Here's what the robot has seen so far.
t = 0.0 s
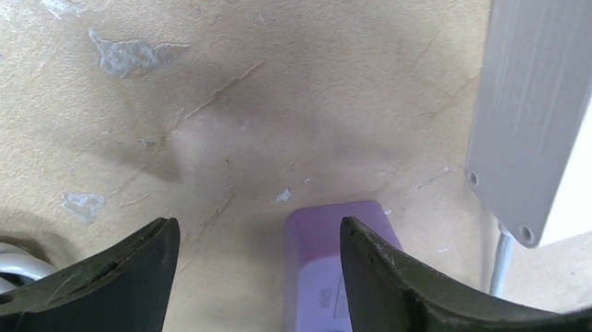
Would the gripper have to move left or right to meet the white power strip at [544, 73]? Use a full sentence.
The lateral correction needed for the white power strip at [544, 73] is to the right.
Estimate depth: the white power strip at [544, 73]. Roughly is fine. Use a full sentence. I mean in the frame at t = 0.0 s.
The distance between the lens and the white power strip at [544, 73] is 13 cm.
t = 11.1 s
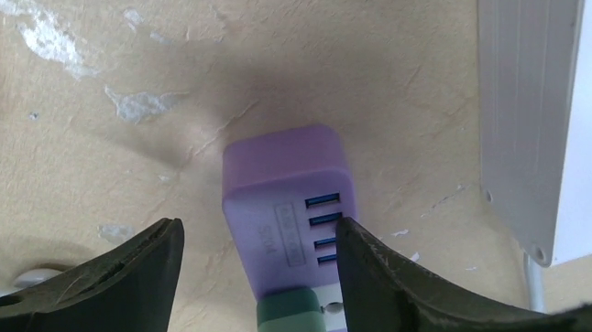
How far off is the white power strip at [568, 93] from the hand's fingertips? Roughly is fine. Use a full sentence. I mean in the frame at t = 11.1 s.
The gap between the jaw tips and the white power strip at [568, 93] is about 11 cm.
